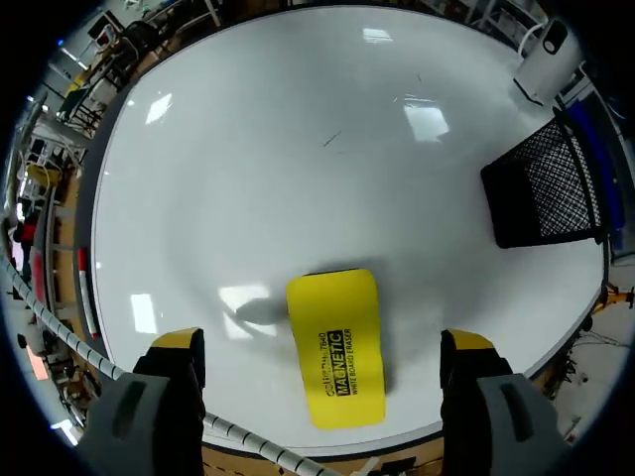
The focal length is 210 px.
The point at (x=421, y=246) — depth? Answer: Looks like 13.4 cm.
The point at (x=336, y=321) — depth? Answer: Looks like 10.7 cm.
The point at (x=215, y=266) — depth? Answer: Looks like 14.2 cm.
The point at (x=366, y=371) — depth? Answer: Looks like 10.2 cm.
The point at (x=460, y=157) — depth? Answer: Looks like 13.7 cm.
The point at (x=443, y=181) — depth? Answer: Looks like 13.7 cm.
